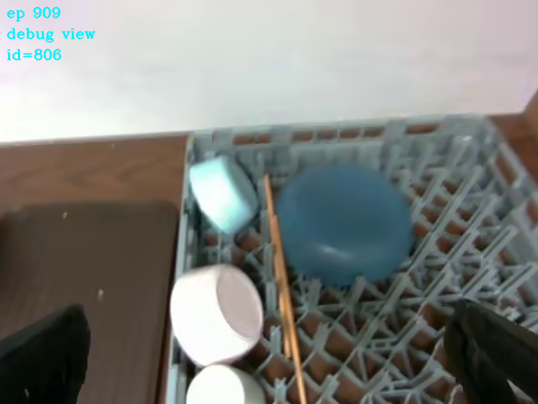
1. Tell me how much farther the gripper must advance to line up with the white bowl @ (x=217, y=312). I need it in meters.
About 0.227 meters.
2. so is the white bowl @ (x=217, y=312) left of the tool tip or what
Yep
